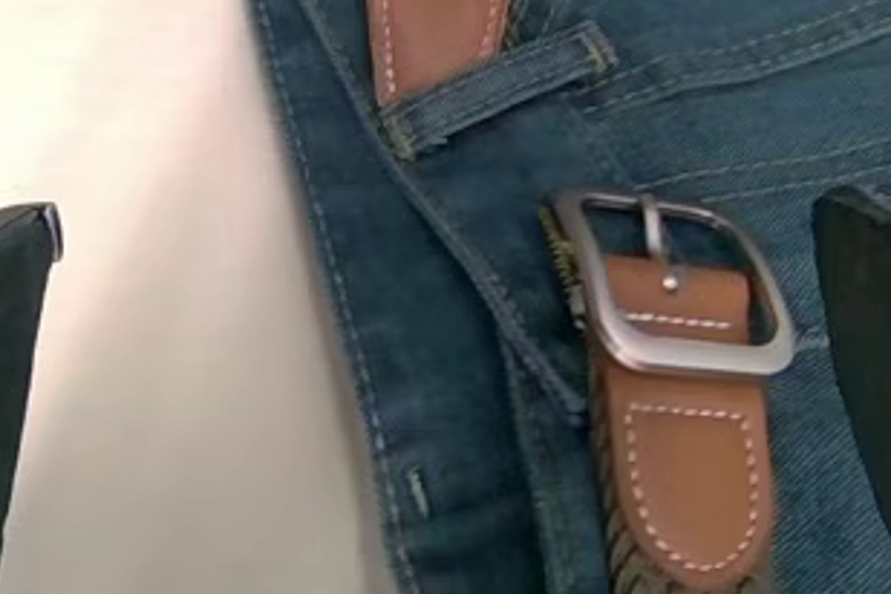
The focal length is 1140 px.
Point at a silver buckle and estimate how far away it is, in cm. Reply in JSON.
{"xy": [647, 353], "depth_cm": 19.4}
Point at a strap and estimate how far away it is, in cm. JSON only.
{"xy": [679, 442], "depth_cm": 18.9}
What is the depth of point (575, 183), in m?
0.229
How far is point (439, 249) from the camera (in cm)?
22.5
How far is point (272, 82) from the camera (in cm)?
25.7
